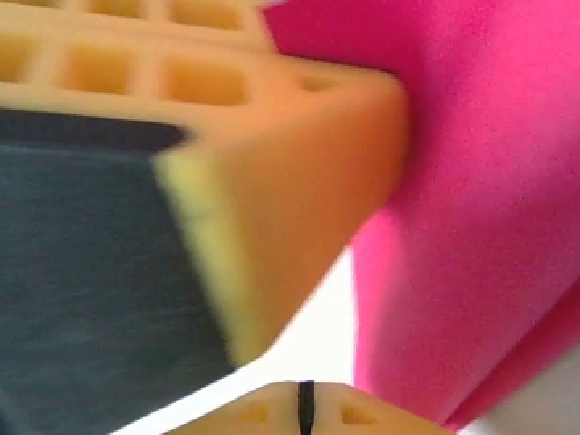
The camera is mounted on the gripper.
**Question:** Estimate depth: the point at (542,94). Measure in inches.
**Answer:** I'd say 2.8 in.

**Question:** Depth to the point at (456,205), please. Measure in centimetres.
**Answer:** Looks like 8.6 cm.

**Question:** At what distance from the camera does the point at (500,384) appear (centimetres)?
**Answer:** 9.0 cm, roughly.

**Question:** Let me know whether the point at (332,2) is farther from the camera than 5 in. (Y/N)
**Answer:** N

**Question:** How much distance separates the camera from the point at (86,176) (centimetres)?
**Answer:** 6.2 cm, roughly.

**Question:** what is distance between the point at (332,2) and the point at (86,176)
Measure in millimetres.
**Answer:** It's about 42 mm.

